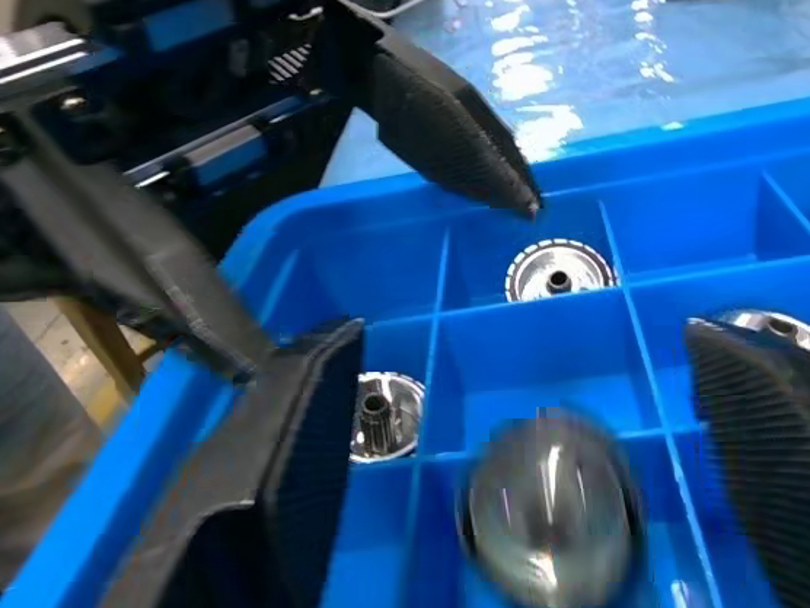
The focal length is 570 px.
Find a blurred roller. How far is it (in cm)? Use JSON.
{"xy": [554, 515], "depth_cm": 10.5}
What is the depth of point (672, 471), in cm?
12.2
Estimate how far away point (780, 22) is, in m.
0.423
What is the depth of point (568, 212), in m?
0.198
